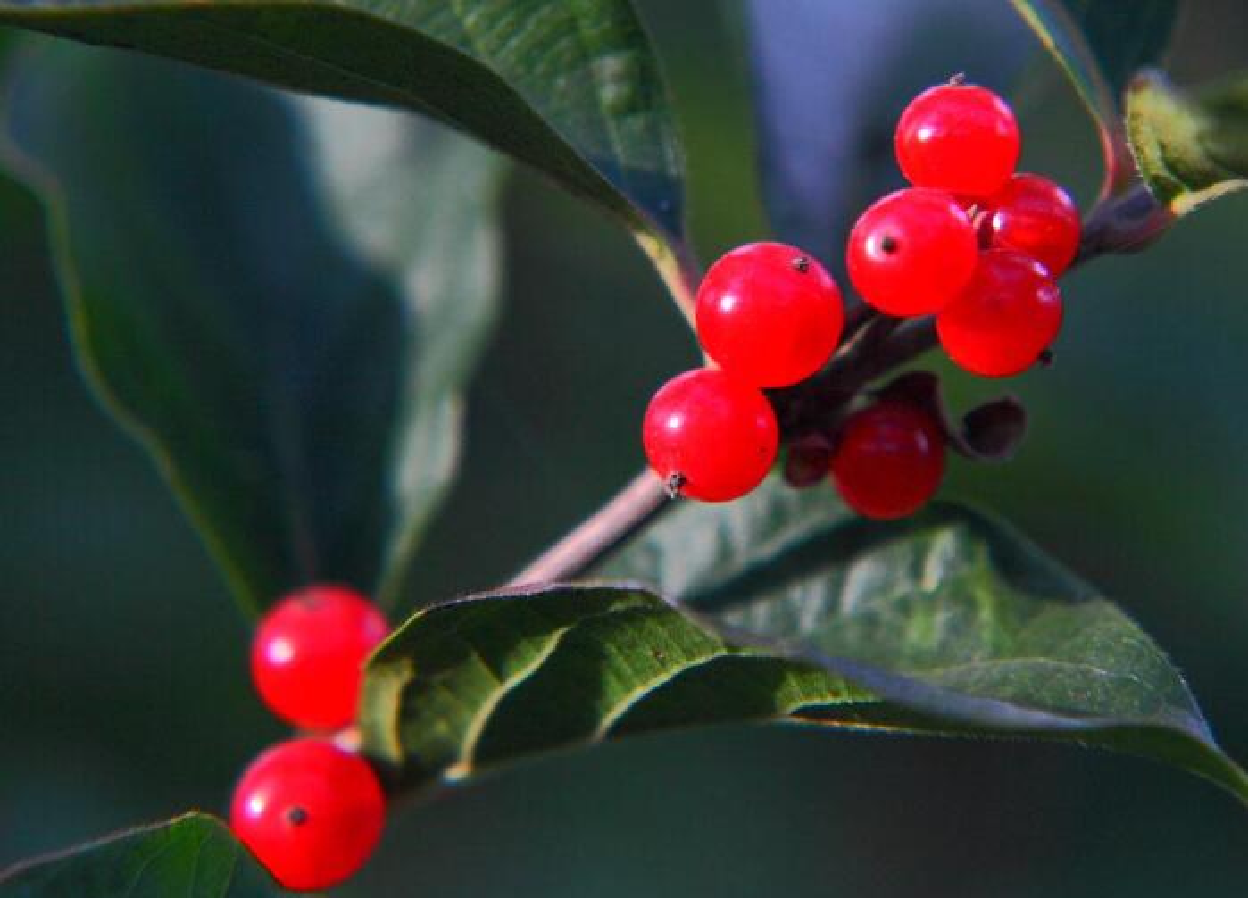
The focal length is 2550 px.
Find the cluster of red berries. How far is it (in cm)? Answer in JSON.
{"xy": [900, 274], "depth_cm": 11.4}
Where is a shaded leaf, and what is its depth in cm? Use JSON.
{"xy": [561, 681], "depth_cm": 12.6}
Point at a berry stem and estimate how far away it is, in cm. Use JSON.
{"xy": [823, 388], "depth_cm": 12.6}
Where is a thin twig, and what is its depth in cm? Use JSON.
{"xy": [600, 532], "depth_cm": 12.9}
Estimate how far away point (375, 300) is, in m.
0.164
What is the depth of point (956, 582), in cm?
13.3
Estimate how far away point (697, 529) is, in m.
0.148
